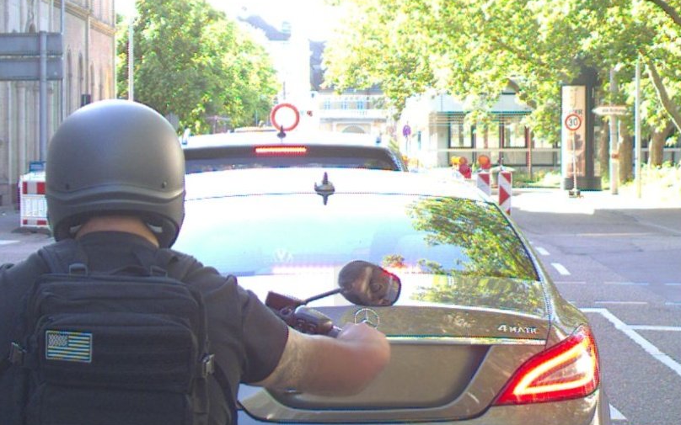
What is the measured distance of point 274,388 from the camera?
5203 millimetres

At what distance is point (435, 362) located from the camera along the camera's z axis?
9.07 metres

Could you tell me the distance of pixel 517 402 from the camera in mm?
9240

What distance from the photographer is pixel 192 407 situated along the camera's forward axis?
488 centimetres

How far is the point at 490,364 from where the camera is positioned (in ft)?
30.3

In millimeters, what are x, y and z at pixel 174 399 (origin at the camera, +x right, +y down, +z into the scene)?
(-276, 309, 4825)

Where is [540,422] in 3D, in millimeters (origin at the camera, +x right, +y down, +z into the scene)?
(636, 666, 9179)

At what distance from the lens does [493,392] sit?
29.6 ft

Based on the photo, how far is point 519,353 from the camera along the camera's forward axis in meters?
9.41

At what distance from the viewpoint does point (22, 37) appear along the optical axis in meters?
64.8

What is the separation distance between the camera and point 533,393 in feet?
29.2
